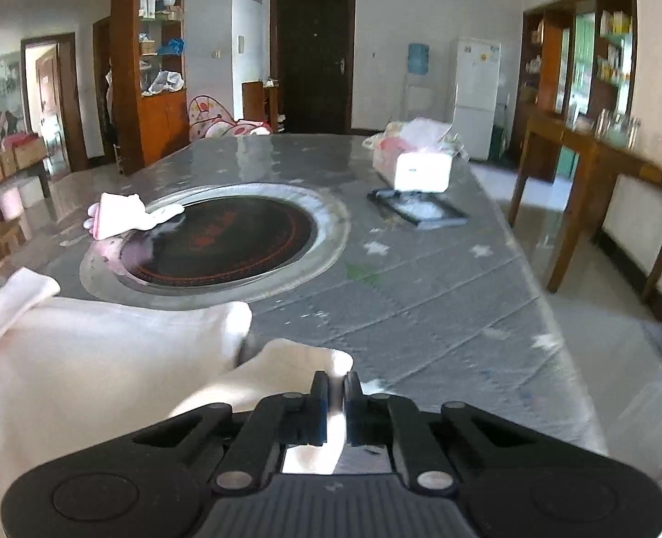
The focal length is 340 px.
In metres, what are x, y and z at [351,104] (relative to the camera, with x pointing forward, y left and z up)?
(4.005, -0.257, 2.101)

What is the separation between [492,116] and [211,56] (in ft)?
10.27

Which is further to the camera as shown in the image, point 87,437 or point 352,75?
point 352,75

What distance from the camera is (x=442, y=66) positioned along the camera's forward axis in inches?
134.91

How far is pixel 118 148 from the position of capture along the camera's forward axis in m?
2.94

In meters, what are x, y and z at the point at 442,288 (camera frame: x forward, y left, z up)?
(0.281, -0.095, -0.016)

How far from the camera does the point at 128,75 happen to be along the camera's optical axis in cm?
241.7

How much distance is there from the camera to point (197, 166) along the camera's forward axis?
0.63 meters

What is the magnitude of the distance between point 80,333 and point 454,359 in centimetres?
27.9

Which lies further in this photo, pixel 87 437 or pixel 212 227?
pixel 212 227

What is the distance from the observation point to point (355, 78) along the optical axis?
3815 millimetres

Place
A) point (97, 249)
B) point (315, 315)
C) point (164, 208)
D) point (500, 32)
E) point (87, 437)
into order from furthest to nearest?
point (500, 32), point (164, 208), point (97, 249), point (315, 315), point (87, 437)

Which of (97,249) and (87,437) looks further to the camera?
(97,249)

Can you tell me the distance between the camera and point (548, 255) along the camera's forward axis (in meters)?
1.77

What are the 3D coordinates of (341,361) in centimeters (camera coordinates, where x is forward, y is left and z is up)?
(14.2, -0.4, -3.9)

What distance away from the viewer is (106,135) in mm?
3379

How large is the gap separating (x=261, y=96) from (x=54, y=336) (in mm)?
3954

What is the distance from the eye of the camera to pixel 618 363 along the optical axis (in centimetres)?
103.0

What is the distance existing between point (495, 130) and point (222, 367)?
4.20m

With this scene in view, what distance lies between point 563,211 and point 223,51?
3682 mm

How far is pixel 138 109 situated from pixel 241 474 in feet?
11.47

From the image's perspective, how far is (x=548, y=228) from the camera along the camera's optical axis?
2.13 meters

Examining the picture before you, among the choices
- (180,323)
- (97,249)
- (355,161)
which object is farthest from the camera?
(355,161)
